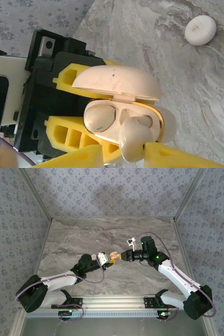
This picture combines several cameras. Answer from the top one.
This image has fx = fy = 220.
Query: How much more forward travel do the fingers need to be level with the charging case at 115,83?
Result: Roughly 1.6 inches.
